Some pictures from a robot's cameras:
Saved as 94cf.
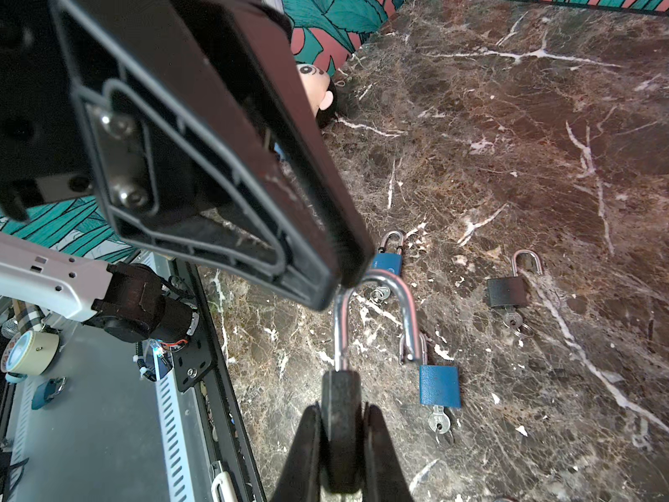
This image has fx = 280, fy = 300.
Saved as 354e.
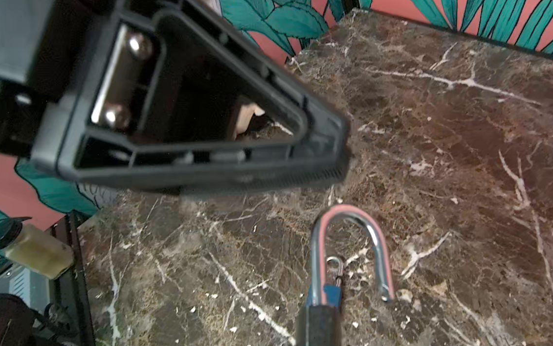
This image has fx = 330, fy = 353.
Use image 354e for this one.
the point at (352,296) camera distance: 0.351 meters
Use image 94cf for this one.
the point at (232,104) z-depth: 0.066 meters
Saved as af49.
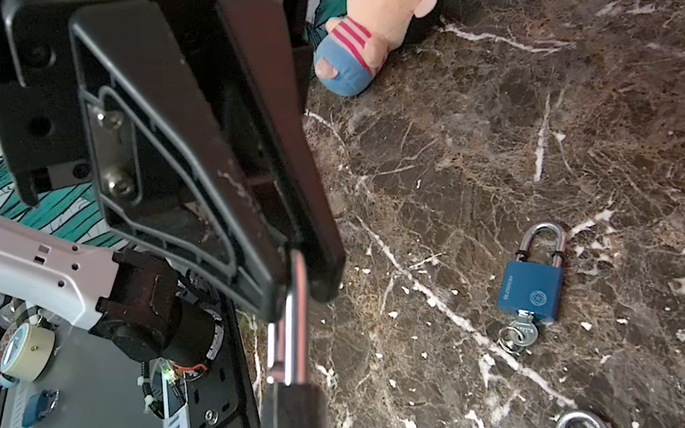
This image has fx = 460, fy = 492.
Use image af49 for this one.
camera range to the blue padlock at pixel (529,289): 0.346 meters
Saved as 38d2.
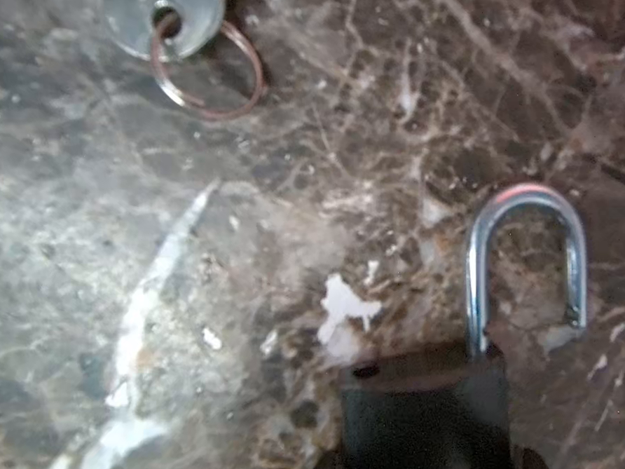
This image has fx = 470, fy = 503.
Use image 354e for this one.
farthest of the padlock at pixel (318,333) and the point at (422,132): The point at (422,132)
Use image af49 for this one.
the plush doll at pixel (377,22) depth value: 0.535 meters
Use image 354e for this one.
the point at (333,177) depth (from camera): 0.118 meters
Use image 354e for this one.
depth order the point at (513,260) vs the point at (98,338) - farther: The point at (98,338)
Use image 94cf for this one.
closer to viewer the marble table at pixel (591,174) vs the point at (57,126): The point at (57,126)
